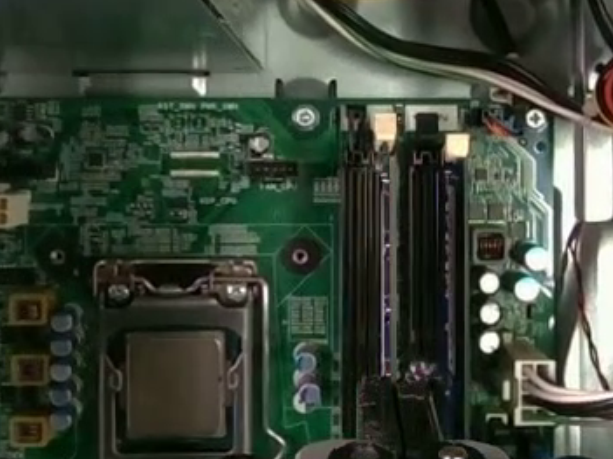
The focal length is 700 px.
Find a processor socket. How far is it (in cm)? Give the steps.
Position in the image: (173, 379)
Endpoints: (174, 332), (174, 440)
Size in the image = 440 - 332 = 108 px
Real size ≈ 3.3 cm
Depth = focal length × real size / size in the image = 700 × 3.3 / 108 = 21.4 cm
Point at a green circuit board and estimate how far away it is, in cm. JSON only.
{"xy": [6, 229], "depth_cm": 21.2}
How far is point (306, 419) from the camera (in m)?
0.215
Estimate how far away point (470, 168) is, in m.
0.219
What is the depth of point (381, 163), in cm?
21.2
